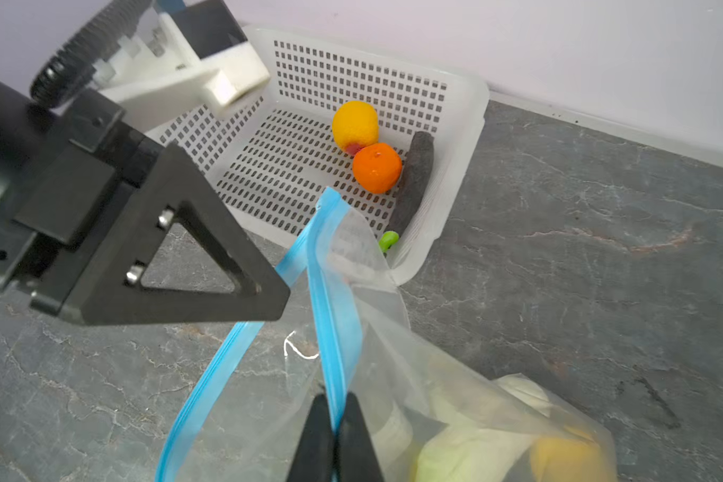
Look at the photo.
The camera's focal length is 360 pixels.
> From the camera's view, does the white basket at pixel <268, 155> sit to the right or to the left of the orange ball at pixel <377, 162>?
left
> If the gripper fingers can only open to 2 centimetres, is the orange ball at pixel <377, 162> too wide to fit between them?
Yes.
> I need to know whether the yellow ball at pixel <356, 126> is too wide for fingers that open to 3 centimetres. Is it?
Yes.
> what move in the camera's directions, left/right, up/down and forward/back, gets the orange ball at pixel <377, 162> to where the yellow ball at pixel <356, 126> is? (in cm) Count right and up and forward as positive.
(-2.4, 4.4, 1.9)
